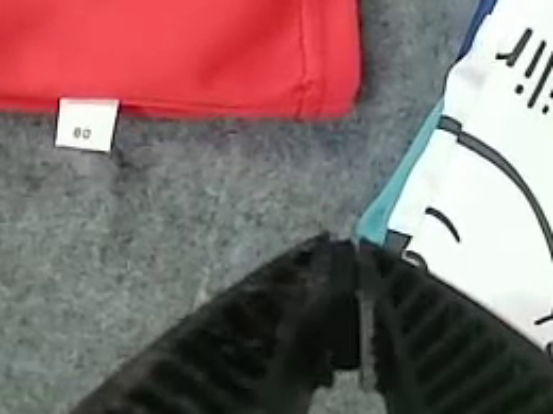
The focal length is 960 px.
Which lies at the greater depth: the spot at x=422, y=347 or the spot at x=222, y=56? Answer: spot at x=222, y=56
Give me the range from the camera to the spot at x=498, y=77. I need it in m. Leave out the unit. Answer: 0.268
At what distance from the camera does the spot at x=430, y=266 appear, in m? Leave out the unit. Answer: 0.275
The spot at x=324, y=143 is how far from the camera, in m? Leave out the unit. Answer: 0.306
